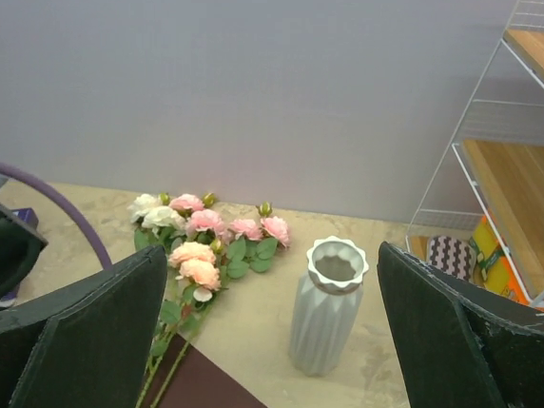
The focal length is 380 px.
Find the depth of the surface at x=118, y=185. 32.8 in.
quick q: the surface at x=331, y=381 under 52 in from the cam? Write 1 for yes and 0 for no. 1
Find the depth of the surface at x=214, y=334. 23.8 in.
